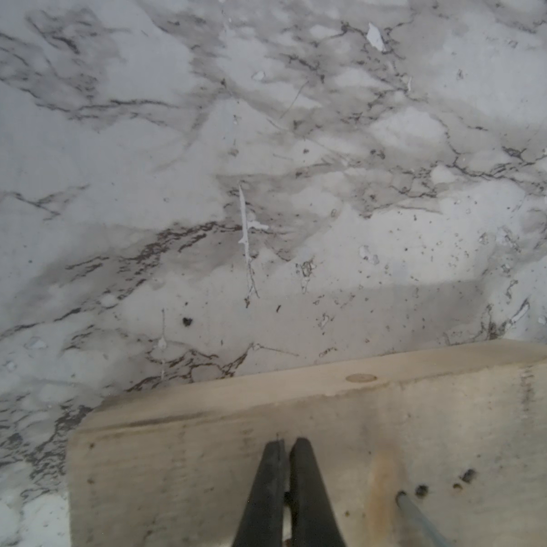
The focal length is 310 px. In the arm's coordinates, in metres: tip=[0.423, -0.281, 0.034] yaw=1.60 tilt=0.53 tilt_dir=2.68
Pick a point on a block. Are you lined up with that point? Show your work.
Block: pixel (455, 415)
Going straight down, the gripper lands at: (263, 415)
Error right in the image ≈ 0.053 m
Error up in the image ≈ 0.009 m
Image right, in the arm's axes = (cos(yaw), sin(yaw)) = (cos(1.60), sin(1.60)) = (-0.029, 1.000)
Image up, in the arm's axes = (-sin(yaw), cos(yaw)) = (-1.000, -0.029)
Move = error right · image right + error up · image up = 0.053 · (-0.029, 1.000) + 0.009 · (-1.000, -0.029) = (-0.011, 0.053) m
Target = tip + move = (0.423, -0.281) + (-0.011, 0.053) = (0.412, -0.228) m
Length of the move = √((-0.011)² + 0.053²) = 0.054 m
Lined up (within 0.02 m)? 0.054 ≥ 0.02, so no
